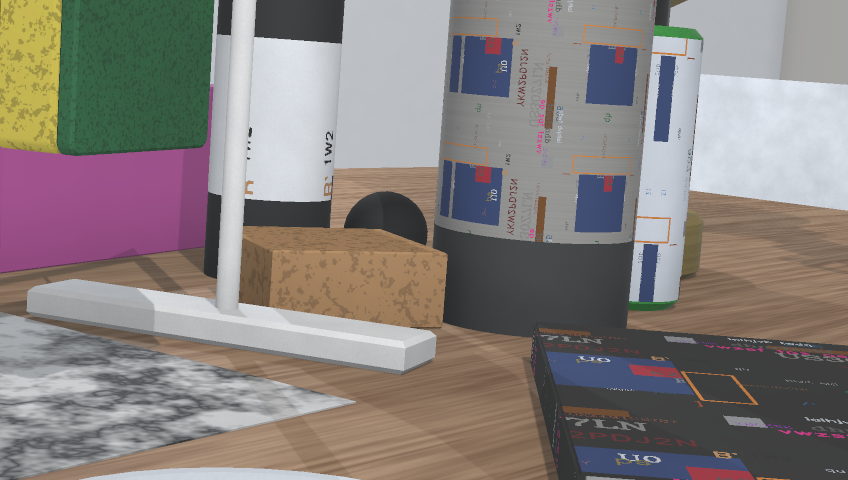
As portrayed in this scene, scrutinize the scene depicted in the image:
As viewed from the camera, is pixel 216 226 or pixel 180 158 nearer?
pixel 216 226

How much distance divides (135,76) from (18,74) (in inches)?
1.40

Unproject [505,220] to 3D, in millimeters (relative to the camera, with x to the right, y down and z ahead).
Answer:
(34, -8, 609)

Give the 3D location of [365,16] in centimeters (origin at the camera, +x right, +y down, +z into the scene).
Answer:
(-15.2, -57.9, 383.6)

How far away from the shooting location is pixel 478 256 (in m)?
0.62

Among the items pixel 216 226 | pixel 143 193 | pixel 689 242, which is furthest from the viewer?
pixel 689 242

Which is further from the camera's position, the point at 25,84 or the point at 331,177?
the point at 331,177

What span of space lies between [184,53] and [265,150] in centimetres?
22.5

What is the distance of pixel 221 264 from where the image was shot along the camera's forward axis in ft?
1.82

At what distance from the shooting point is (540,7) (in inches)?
23.48

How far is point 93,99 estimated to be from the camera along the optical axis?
422 mm

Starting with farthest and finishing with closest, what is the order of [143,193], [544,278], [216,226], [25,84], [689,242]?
1. [689,242]
2. [143,193]
3. [216,226]
4. [544,278]
5. [25,84]

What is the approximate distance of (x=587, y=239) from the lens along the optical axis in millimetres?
611

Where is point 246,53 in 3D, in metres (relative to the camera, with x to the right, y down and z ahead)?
(-0.065, -0.069, 0.546)

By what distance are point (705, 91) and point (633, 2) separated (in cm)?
115.5

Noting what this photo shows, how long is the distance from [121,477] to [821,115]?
5.003 ft

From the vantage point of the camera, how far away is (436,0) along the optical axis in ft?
12.84

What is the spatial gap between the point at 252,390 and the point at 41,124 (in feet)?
0.38

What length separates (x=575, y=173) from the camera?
23.83 inches

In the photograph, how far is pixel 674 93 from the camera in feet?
2.26

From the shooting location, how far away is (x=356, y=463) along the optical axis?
1.331 ft

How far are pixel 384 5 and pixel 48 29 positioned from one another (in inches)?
137.15
